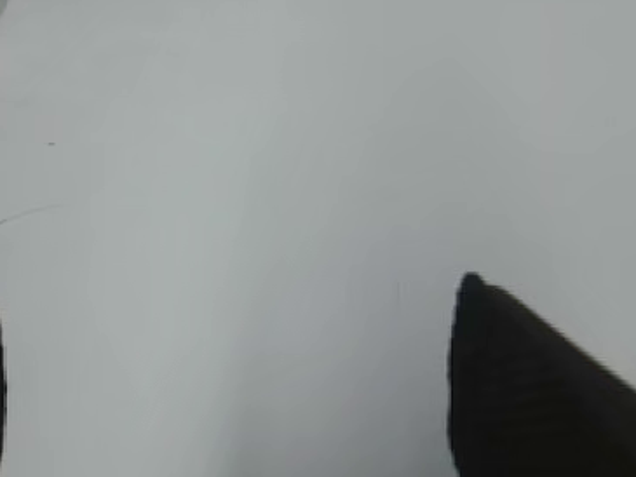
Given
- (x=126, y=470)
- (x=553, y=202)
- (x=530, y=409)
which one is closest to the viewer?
(x=530, y=409)

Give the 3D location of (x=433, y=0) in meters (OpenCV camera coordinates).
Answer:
(0.059, -0.122, 0.439)

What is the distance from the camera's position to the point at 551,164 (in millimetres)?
392

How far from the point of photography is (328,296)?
35.7 cm

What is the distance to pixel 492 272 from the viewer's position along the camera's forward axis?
0.364 m

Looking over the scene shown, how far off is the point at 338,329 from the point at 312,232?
4.6 cm

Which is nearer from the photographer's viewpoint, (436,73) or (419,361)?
(419,361)

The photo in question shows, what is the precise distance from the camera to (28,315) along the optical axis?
1.143 ft

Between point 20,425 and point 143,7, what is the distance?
0.222m

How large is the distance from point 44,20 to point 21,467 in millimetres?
229

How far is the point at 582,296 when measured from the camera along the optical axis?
1.183ft

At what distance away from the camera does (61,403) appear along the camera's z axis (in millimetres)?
332

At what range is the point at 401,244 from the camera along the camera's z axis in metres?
0.369

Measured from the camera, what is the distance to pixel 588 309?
358mm

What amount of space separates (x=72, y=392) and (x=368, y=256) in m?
0.133

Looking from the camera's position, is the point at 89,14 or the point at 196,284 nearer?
the point at 196,284

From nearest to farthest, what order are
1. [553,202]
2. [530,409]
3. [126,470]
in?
[530,409]
[126,470]
[553,202]

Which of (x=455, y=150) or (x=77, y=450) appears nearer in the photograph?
(x=77, y=450)

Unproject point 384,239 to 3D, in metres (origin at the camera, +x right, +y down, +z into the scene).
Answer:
(0.028, 0.000, 0.371)

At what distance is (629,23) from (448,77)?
0.096 metres

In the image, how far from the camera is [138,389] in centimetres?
33.6

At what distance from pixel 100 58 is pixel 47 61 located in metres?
0.026

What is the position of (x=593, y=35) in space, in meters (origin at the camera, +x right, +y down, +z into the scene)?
(0.134, -0.100, 0.429)
